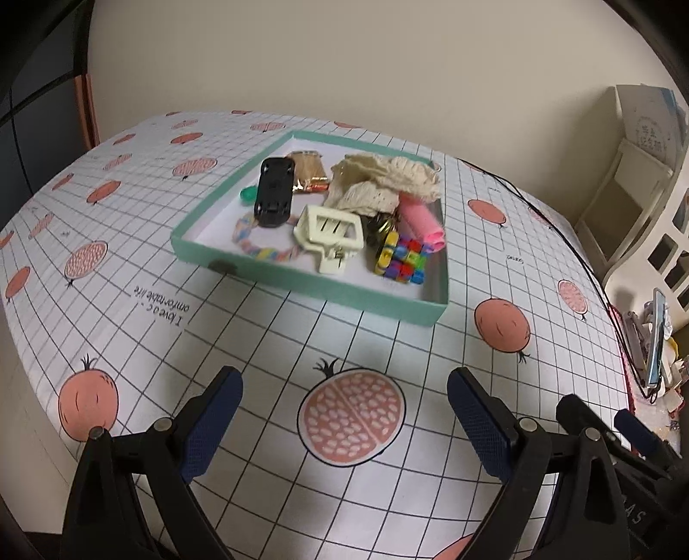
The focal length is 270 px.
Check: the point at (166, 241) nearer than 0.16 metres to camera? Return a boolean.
False
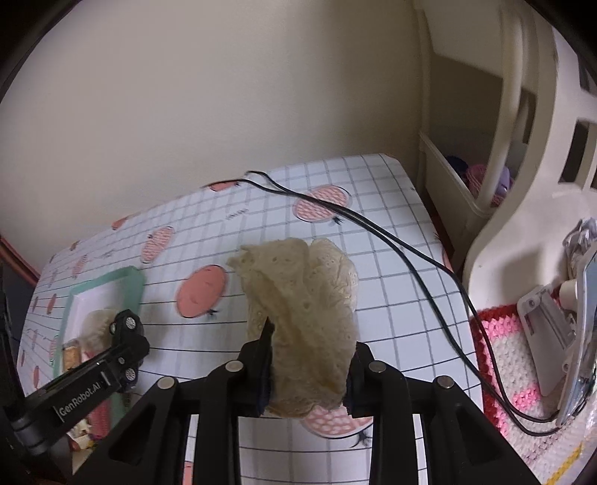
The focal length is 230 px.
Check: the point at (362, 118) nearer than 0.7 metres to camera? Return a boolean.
True
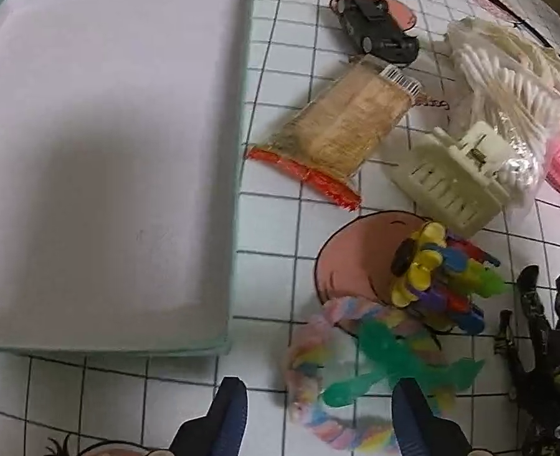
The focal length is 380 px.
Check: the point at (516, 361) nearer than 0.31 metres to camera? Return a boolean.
True
